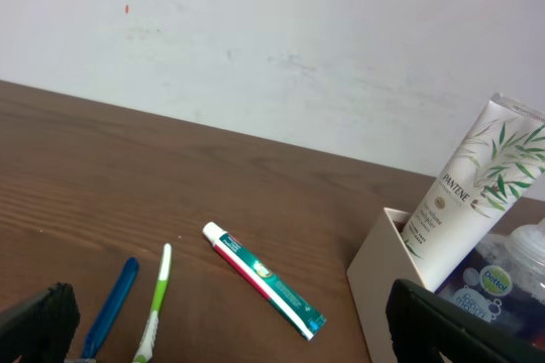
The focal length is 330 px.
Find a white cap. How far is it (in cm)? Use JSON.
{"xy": [212, 231], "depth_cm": 34.1}
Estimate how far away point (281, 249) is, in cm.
36.8
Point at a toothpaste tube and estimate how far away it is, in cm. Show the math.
Position in the image: (301, 314)
Opposite edges: (208, 223), (317, 329)
Span in pixels = √((317 - 208)² + (329 - 223)²) = 152 px
Actual span ≈ 14.4 cm
Depth = focal length × actual span / span in pixels = 330 × 14.4 / 152 = 31.3 cm
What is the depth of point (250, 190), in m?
0.459
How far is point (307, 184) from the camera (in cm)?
50.5
